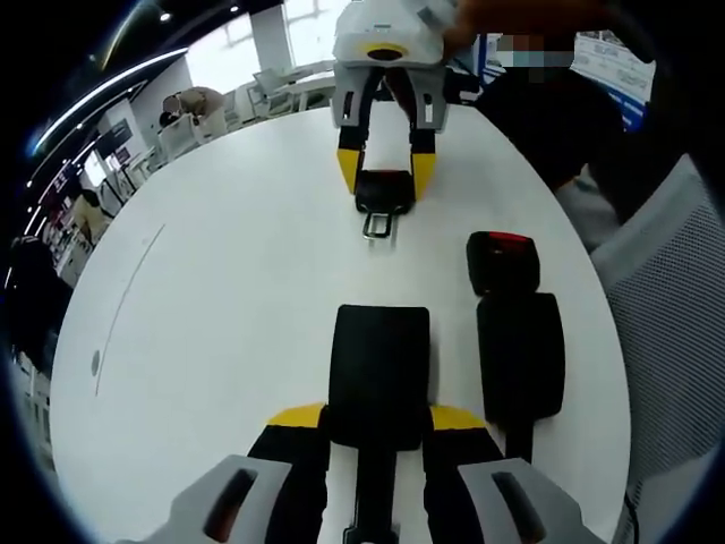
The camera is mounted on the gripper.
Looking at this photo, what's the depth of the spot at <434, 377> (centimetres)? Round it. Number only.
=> 13
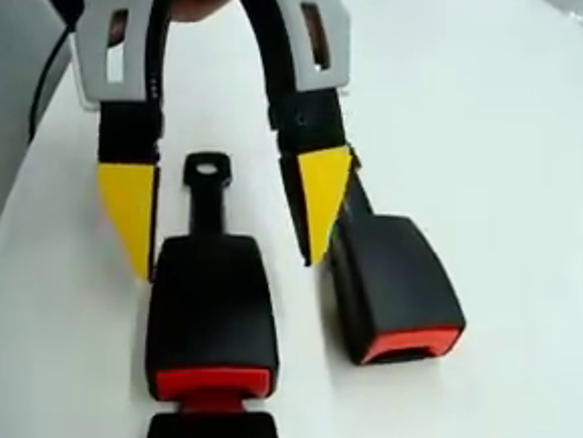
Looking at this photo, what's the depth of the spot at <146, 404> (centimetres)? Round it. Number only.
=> 16
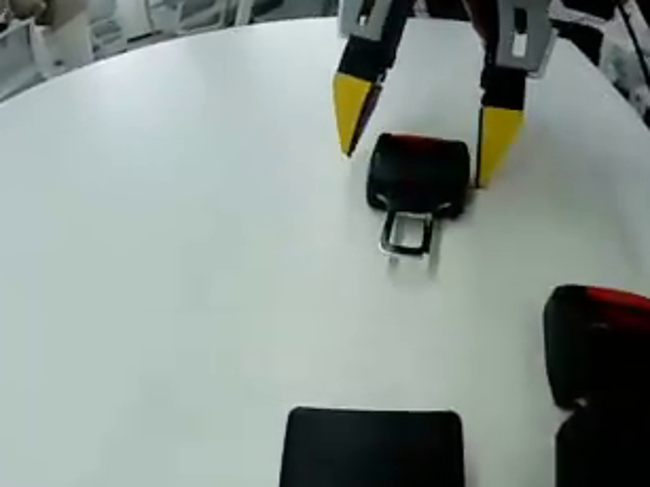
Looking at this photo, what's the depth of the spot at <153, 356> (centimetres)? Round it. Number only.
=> 18
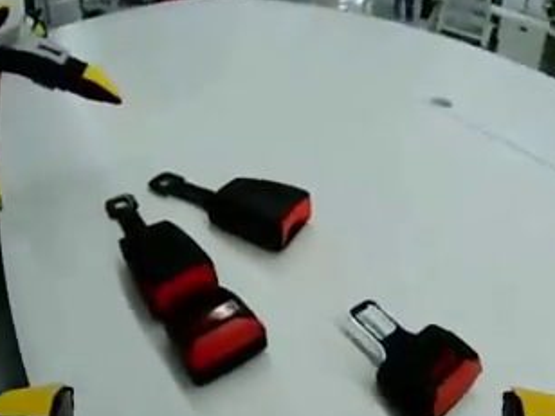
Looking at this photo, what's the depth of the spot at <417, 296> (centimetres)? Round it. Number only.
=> 26
